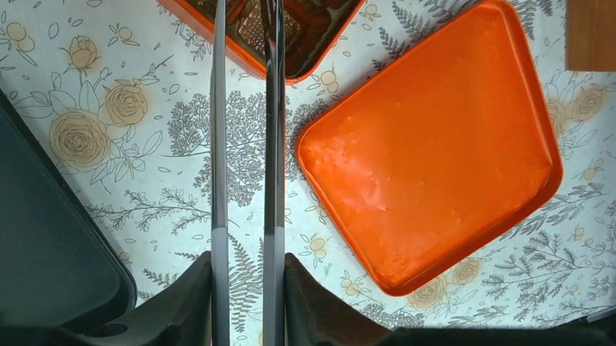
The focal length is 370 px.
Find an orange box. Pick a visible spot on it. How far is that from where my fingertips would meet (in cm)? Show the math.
Where the fingertips would meet: at (249, 258), depth ~ 14.9 cm
Orange box: at (429, 157), depth ~ 29.7 cm
Ahead = object depth - fingertip depth = 29.7 - 14.9 = 14.8 cm
Right of the fingertips ~ 14.2 cm
Down from the fingertips ~ -6.2 cm
Straight-line distance = sqrt(ahead**2 + right**2 + down**2) = sqrt(14.8**2 + 14.2**2 + (-6.2)**2) = 21.4 cm
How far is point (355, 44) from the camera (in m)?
0.259
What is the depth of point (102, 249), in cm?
26.6
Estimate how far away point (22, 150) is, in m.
0.247
